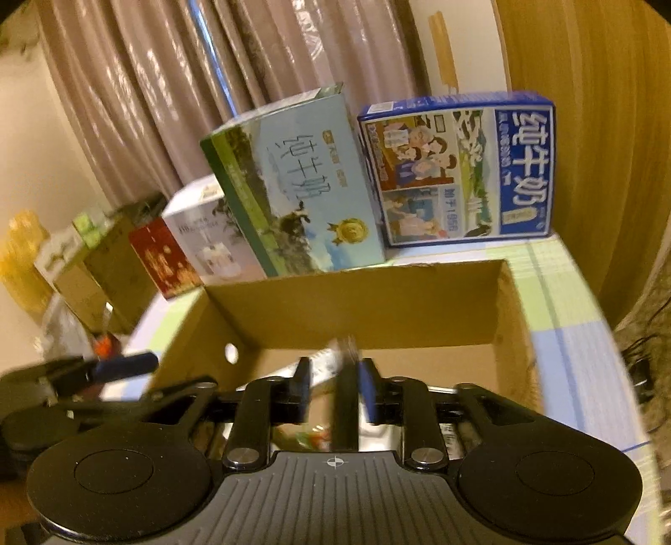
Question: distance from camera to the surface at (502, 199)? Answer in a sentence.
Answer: The camera sees the surface at (502, 199) at a depth of 40.7cm.

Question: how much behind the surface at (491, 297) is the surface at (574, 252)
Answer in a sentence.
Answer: Behind the surface at (491, 297), at a greater camera distance, sits the surface at (574, 252), by 26.8cm.

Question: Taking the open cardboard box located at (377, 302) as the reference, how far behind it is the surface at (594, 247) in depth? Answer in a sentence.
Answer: Relative to the camera, the surface at (594, 247) is deeper than the open cardboard box located at (377, 302) by 21.3cm.

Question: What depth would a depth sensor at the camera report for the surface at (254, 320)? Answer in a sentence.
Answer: The depth of the surface at (254, 320) is 38.0cm.

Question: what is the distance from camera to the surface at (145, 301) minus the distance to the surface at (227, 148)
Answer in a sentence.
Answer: The depth of the surface at (145, 301) minus the depth of the surface at (227, 148) comes out to 81.5cm.

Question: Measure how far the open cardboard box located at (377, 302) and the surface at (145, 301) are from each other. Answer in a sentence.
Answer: The straight-line distance between the open cardboard box located at (377, 302) and the surface at (145, 301) is 122.5cm.

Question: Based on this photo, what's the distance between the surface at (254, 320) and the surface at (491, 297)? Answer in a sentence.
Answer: The real-world distance between the surface at (254, 320) and the surface at (491, 297) is approximately 27.3cm.

